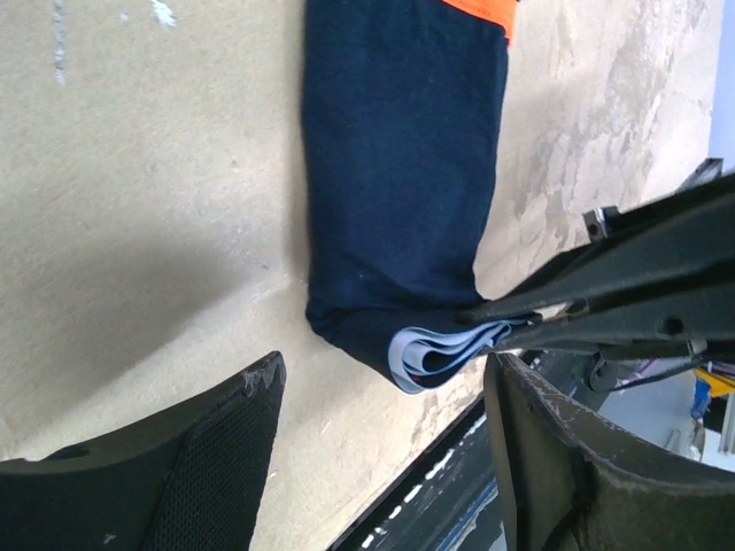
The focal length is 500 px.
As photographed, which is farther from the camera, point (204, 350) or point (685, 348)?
point (685, 348)

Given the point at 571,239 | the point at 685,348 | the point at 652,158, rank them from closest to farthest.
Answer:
the point at 685,348 < the point at 571,239 < the point at 652,158

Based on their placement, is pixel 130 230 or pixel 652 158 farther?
pixel 652 158

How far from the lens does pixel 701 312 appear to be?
170 millimetres

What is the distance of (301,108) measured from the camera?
0.586 ft

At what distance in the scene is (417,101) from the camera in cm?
20.5

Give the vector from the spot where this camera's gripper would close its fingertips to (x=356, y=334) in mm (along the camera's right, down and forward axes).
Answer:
(-12, -4, 40)

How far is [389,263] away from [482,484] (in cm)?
20.2

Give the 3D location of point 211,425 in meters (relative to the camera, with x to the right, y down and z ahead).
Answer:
(-0.029, 0.028, 0.097)

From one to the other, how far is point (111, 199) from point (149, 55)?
0.137 feet

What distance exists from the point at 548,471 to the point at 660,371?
20.45 inches

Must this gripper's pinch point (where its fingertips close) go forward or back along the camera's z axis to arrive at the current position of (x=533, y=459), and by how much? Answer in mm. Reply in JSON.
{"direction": "back", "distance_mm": 47}

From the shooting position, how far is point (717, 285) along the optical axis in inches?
6.54

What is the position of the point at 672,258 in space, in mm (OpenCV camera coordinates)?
(115, -6, 174)

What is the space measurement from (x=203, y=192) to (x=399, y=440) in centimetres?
16.5

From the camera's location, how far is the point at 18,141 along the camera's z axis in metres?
0.131

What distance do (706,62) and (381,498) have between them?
568mm

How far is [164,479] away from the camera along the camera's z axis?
0.260 ft

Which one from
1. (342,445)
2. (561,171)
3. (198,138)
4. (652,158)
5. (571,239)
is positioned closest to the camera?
(198,138)

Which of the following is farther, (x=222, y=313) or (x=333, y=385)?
(x=333, y=385)

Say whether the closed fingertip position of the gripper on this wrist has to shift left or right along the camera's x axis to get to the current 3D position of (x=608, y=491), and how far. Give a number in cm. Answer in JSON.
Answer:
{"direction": "right", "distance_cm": 2.3}

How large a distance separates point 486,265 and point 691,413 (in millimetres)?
748

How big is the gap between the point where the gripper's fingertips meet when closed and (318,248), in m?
0.067

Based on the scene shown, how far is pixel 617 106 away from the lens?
1.202ft

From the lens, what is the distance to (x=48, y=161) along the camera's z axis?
13.6cm

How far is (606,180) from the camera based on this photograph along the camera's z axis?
38.1 centimetres

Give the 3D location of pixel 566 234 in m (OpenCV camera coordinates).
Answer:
(0.147, -0.030, 0.350)
